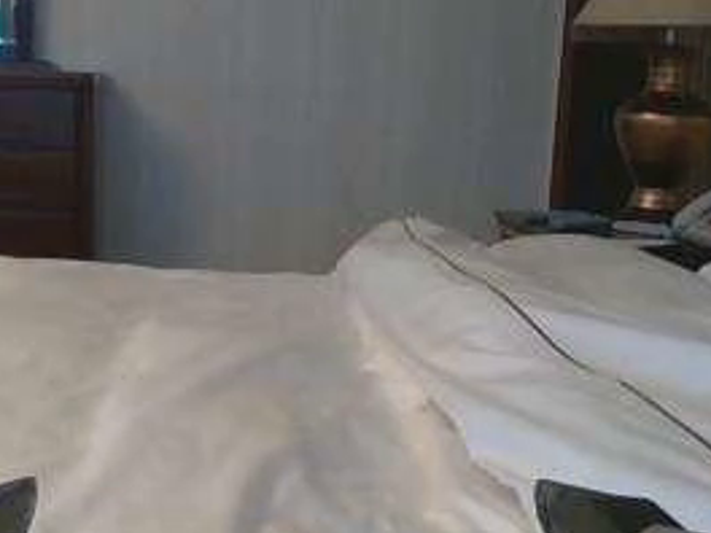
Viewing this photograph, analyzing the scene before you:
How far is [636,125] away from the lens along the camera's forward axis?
8.024 ft

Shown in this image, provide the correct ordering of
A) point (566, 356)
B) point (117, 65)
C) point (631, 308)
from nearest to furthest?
point (566, 356), point (631, 308), point (117, 65)

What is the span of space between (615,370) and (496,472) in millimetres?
161

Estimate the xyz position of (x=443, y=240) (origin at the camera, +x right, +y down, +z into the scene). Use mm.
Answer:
(122, -37, 1543)

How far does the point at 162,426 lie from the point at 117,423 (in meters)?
0.041

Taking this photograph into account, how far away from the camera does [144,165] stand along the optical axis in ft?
11.646

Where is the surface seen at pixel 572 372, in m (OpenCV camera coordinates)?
(0.179, 0.089, 0.912)

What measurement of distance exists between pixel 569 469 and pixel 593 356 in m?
0.234

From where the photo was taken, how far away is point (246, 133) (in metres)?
3.588

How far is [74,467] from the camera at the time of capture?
2.618 feet

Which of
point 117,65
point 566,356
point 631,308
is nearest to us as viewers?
point 566,356

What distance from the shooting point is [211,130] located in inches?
140.36

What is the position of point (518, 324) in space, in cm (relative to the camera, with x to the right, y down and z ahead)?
(15.5, 5.6, 104.7)

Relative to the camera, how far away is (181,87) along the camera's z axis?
3.518 meters

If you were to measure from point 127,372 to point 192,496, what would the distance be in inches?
11.97

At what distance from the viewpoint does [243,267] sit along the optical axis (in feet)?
12.051

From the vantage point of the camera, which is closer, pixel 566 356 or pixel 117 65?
pixel 566 356

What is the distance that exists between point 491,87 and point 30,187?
161.5cm

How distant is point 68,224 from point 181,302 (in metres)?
1.746

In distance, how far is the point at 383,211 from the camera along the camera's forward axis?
12.201ft

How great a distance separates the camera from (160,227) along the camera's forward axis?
3601 mm
